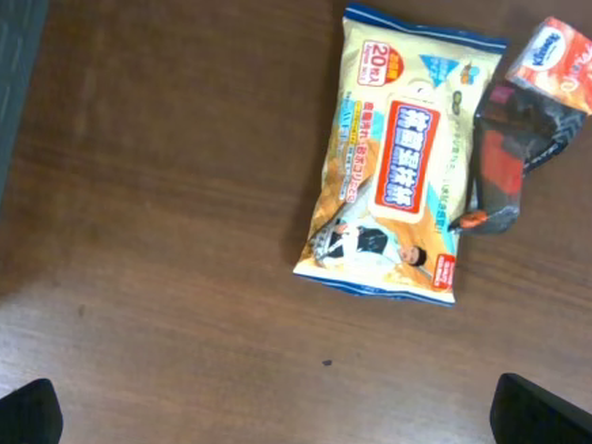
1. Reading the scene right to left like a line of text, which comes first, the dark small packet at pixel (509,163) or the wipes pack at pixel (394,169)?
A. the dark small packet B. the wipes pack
A. the dark small packet
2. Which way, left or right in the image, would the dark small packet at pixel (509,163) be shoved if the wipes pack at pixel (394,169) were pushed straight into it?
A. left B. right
B. right
